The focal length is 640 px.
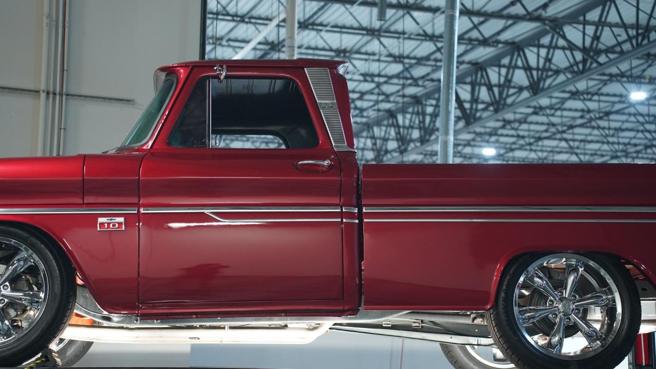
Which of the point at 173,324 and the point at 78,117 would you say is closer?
the point at 173,324

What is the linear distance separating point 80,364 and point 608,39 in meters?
20.4

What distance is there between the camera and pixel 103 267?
362 centimetres

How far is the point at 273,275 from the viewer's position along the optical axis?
12.0 feet

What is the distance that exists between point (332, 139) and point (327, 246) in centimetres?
71

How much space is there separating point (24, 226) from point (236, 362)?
3.22 meters

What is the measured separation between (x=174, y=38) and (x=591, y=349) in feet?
19.6

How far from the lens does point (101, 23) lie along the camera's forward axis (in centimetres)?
764

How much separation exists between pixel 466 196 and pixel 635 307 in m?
1.21

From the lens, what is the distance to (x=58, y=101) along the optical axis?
7.46 metres

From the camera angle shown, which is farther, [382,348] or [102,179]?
[382,348]

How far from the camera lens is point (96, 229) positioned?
3.62 m

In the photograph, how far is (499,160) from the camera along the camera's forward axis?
42.0 m

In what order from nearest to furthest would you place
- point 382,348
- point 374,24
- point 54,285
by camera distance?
point 54,285 → point 382,348 → point 374,24

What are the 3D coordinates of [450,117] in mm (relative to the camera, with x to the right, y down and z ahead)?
(2227, -1228, 11617)

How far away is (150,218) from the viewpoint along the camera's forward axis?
11.9 feet

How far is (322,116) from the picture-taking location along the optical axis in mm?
3992

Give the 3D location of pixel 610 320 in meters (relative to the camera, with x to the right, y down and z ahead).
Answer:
(1.68, 0.81, 3.80)

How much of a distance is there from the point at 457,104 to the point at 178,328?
74.8 ft

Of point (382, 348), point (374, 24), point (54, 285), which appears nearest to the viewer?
point (54, 285)

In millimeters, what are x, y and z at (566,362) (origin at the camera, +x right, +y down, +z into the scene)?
(1383, 1035, 3705)

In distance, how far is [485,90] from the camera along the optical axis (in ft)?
91.3
